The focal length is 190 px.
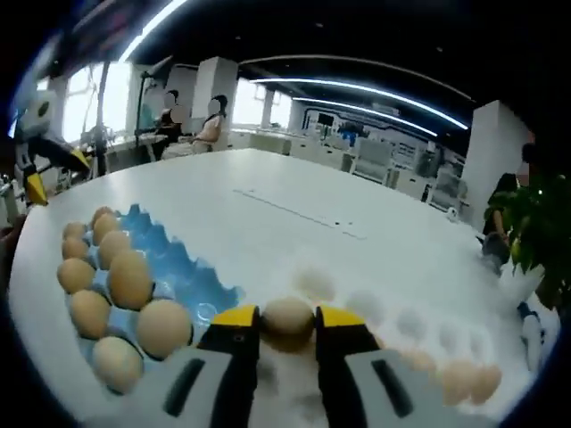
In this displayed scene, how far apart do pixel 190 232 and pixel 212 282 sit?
127mm

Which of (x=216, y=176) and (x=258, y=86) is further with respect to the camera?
(x=258, y=86)

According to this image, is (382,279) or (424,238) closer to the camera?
(382,279)

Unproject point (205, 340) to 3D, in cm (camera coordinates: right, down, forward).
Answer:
(-3.6, 5.2, 6.3)

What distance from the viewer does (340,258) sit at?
9.99 inches

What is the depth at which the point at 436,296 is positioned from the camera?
19.7 cm

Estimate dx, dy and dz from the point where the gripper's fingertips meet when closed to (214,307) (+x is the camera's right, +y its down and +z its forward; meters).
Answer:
(-0.069, 0.013, 0.000)

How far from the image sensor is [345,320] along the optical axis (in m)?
0.084

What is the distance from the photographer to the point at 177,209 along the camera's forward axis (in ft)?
0.959

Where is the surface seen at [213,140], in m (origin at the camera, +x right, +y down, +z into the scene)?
(-0.886, -0.952, 1.954)

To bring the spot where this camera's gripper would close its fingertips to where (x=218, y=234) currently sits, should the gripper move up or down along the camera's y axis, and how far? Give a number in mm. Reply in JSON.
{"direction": "up", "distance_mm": 36}

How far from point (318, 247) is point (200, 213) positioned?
20.4cm

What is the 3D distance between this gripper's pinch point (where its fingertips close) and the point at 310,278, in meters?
0.043

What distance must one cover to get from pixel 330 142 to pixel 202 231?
262.5cm

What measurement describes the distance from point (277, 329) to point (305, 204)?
0.327m

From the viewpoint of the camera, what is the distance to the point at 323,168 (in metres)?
0.836

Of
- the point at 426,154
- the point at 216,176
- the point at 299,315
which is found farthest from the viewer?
the point at 426,154

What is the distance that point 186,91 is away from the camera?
335.8cm

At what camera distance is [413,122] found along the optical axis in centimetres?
440.3

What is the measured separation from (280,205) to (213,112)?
220.5 centimetres

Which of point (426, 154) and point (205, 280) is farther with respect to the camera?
point (426, 154)

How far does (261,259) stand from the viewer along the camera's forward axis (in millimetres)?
225

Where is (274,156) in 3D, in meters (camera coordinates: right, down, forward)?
(-0.069, -0.318, 0.891)

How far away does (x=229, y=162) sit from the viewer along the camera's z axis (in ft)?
2.141

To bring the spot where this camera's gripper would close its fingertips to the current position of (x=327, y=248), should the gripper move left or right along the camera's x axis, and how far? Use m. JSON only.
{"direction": "right", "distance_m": 0.047}

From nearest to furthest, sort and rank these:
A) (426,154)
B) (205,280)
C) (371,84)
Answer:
1. (205,280)
2. (426,154)
3. (371,84)

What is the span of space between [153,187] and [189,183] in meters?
0.097
